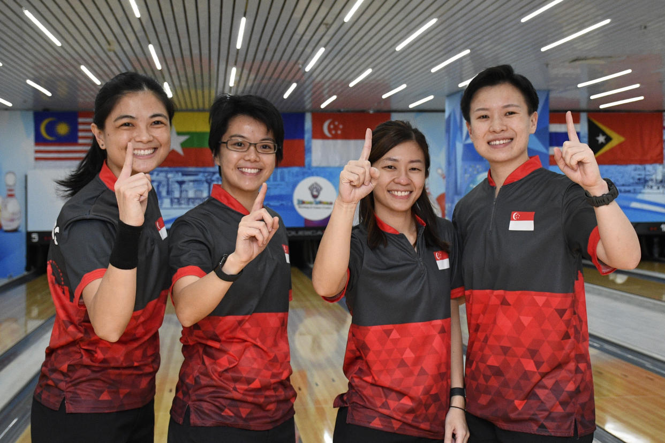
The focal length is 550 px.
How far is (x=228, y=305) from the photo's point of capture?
161cm

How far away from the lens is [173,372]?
458 cm

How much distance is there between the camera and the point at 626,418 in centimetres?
359

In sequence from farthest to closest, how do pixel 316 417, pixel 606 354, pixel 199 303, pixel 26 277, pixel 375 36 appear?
1. pixel 26 277
2. pixel 375 36
3. pixel 606 354
4. pixel 316 417
5. pixel 199 303

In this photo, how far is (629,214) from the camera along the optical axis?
11680mm

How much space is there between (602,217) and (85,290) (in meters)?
1.41

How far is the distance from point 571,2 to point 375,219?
4.19 metres

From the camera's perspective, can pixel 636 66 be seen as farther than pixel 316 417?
Yes

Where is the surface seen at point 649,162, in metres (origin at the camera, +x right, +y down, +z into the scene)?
(6.90, -1.28, 11.93)

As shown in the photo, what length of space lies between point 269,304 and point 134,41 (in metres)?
5.32

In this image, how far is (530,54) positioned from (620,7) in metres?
1.66

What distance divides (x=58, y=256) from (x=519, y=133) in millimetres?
1487

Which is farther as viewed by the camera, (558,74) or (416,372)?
(558,74)

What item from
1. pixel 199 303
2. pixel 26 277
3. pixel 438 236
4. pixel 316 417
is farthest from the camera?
pixel 26 277

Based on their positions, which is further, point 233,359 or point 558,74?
point 558,74

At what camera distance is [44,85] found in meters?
8.23

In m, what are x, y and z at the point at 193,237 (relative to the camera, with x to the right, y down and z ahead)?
(-0.41, 0.05, 1.62)

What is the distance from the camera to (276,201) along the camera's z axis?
1117cm

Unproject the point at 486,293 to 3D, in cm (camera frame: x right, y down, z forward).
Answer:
(49, 23, 174)

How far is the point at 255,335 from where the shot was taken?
1630 millimetres

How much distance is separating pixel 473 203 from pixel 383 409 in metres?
0.79

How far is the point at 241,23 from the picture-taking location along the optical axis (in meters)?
5.47

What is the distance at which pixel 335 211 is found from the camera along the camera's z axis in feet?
5.08
